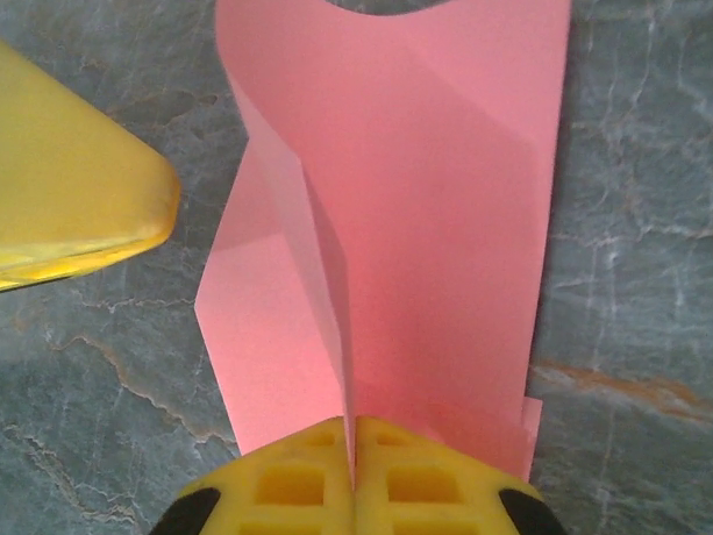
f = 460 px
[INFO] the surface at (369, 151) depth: 12.6 cm
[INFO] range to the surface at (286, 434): 11.6 cm
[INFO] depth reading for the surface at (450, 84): 11.8 cm
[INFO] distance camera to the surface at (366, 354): 11.0 cm
